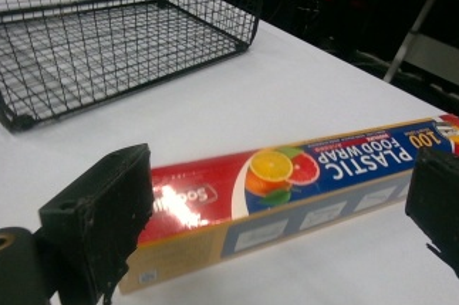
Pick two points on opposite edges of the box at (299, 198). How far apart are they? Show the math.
True size ≈ 6.7 cm
Edge pixels: (281, 146), (310, 230)
Size in the image = √((310 − 281)² + (230 − 146)²) = 89 px
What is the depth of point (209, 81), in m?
0.377
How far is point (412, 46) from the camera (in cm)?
158.2
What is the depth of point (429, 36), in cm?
159.6
